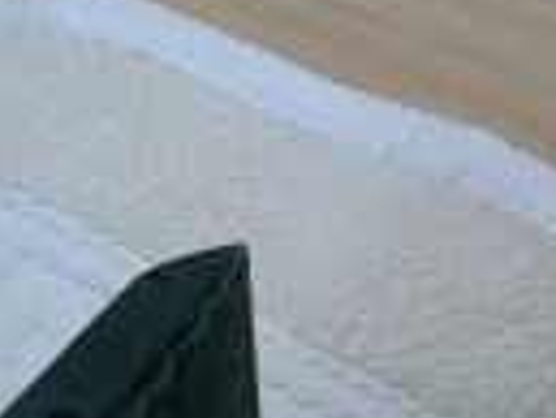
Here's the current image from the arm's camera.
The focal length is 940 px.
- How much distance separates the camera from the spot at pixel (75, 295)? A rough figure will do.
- Looks like 6 in.
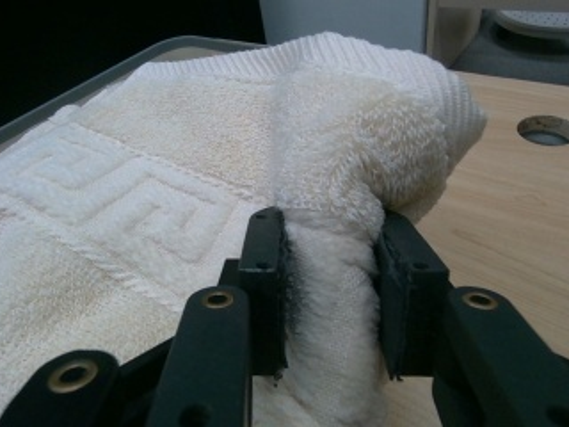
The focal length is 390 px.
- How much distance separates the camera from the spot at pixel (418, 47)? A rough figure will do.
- Looks like 54 in.
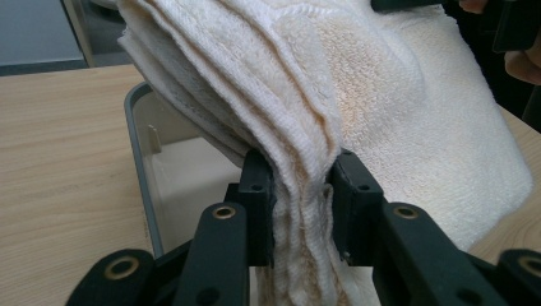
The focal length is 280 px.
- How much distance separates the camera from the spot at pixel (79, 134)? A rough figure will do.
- Looks like 13 in.
